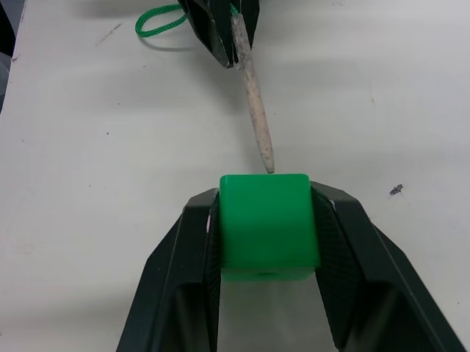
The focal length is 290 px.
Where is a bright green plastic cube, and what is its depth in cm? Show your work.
Location: (268, 234)
Opposite edges: (221, 228), (315, 225)
Size in pixels = √((315 − 221)² + (228 − 225)²) = 94 px
Actual size ≈ 2.6 cm
Distance = focal length × actual size / size in pixels = 290 × 2.6 / 94 = 8.0 cm
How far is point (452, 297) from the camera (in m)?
0.104
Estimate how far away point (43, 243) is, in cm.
10.3
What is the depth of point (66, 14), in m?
0.146
